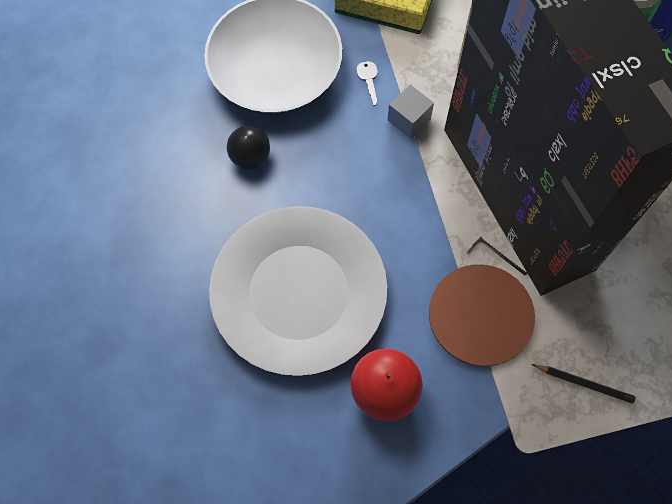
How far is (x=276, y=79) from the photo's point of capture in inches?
34.02

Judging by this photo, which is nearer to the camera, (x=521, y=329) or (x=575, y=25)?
(x=575, y=25)

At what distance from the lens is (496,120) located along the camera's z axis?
70.7 cm

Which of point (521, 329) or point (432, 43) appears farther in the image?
point (432, 43)

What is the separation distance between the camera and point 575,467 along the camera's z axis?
1643mm

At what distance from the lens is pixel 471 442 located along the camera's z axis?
2.409ft

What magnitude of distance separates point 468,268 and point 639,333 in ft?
0.541

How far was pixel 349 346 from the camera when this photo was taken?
751 millimetres

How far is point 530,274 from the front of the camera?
2.561 ft

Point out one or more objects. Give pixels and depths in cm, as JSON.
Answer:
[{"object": "ball", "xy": [248, 147], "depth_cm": 79.5}, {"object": "pencil", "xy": [586, 383], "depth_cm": 74.3}, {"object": "plate", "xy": [298, 290], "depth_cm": 78.1}, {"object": "key", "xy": [368, 77], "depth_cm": 86.4}]

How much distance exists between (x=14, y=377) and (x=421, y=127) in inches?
18.09

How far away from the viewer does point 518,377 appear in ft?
2.468

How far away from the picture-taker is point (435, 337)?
0.765m

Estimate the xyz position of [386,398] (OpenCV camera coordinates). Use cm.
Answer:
(4.2, 12.2, 69.5)

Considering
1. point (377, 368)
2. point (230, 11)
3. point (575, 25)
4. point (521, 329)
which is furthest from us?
point (230, 11)

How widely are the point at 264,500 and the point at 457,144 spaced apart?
0.383 m

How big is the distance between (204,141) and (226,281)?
15.9 cm

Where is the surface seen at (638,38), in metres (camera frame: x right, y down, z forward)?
(0.198, -0.140, 0.550)
